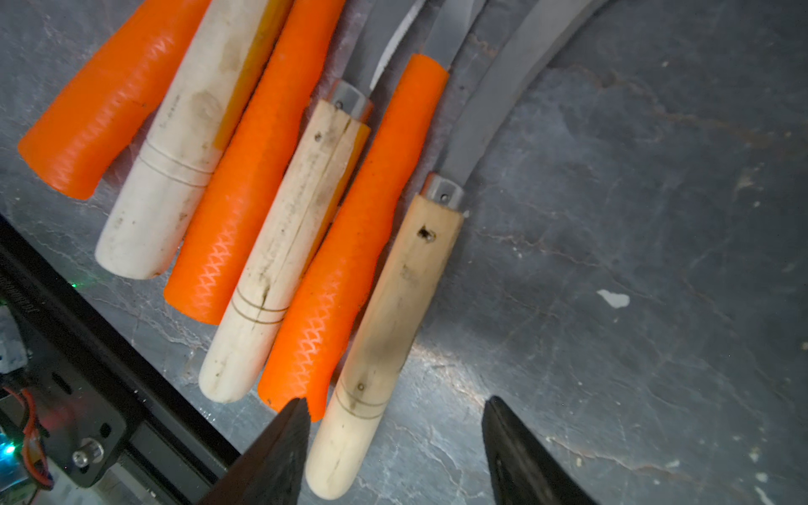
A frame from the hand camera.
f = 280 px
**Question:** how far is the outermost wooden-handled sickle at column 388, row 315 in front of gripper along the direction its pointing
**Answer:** 2.1 centimetres.

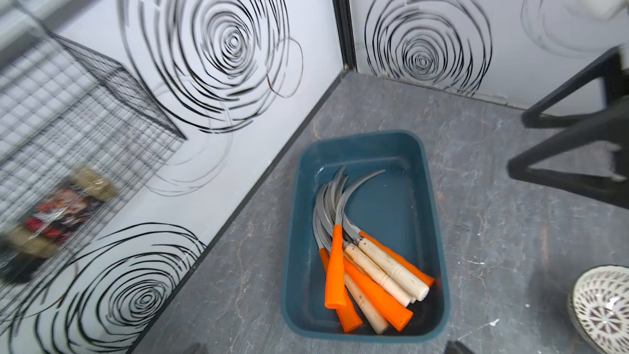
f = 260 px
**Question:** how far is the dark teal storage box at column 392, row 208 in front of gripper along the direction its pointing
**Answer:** 37.4 centimetres.

